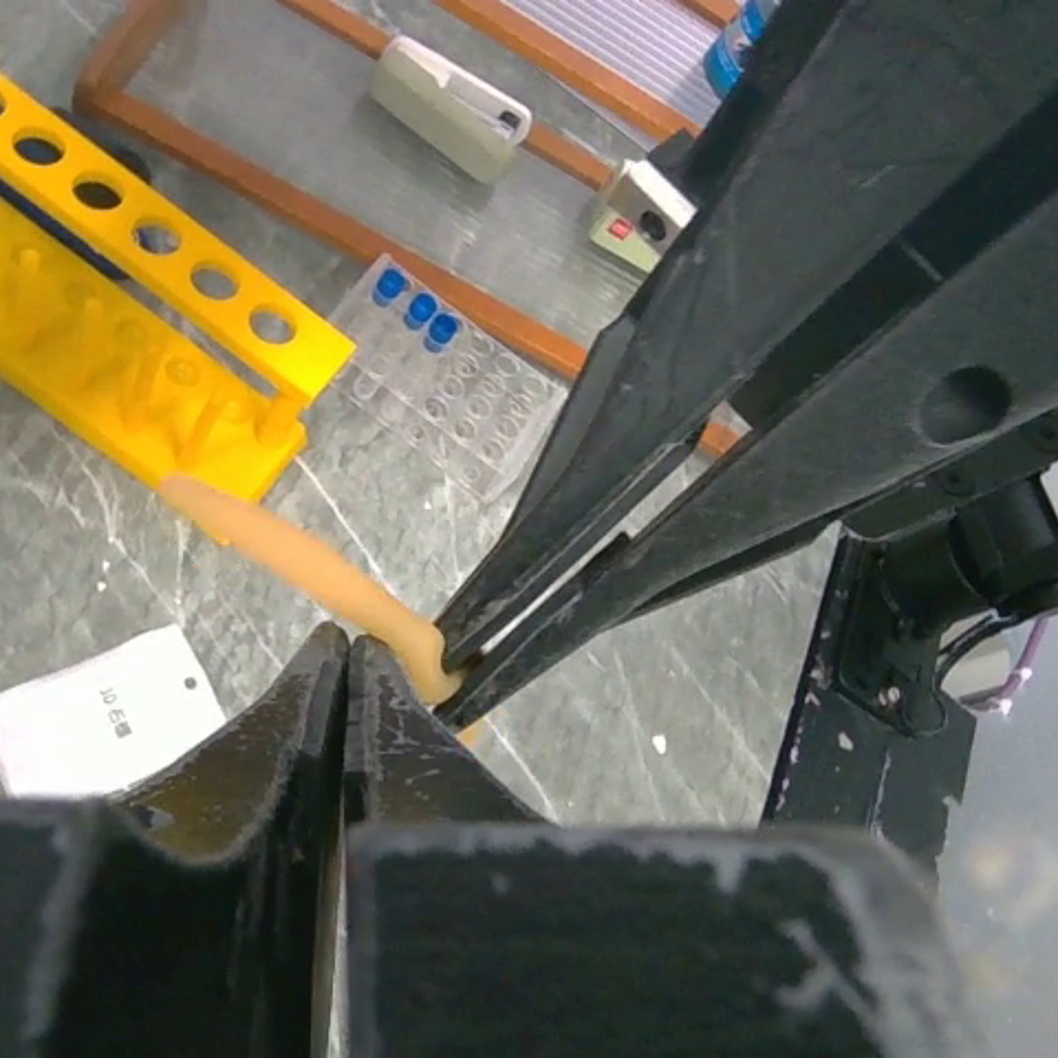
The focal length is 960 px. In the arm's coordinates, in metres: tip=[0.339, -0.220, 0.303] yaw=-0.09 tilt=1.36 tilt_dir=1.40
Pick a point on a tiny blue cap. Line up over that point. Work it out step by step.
Tiny blue cap: pixel (391, 285)
Spot straight below the gripper: (133, 869)
Gap right in the picture ~ 0.079 m
Gap up in the picture ~ 0.265 m
Picture right, in the arm's axes = (cos(yaw), sin(yaw)) = (cos(-0.09), sin(-0.09)) = (0.996, -0.090)
Picture up, in the arm's axes = (-sin(yaw), cos(yaw)) = (0.090, 0.996)
Move = gap right * picture right + gap up * picture up = 0.079 * (0.996, -0.090) + 0.265 * (0.090, 0.996) = (0.103, 0.257) m
Target = tip + move = (0.339, -0.220) + (0.103, 0.257) = (0.442, 0.037) m
Length of the move = sqrt(0.103**2 + 0.257**2) = 0.277 m
Lined up before moving (within 0.02 m)? 0.277 >= 0.02, so no
